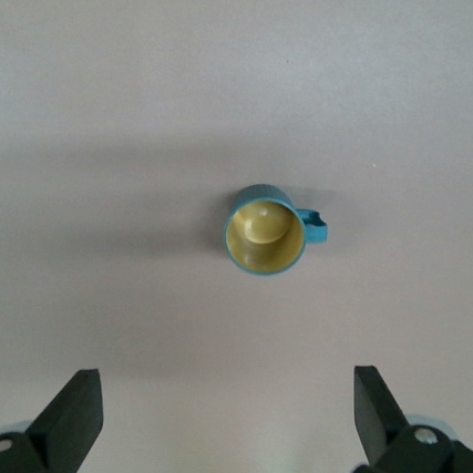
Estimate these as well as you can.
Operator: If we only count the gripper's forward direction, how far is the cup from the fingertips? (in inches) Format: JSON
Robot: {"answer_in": 13.8}
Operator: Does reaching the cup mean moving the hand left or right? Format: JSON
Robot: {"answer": "right"}
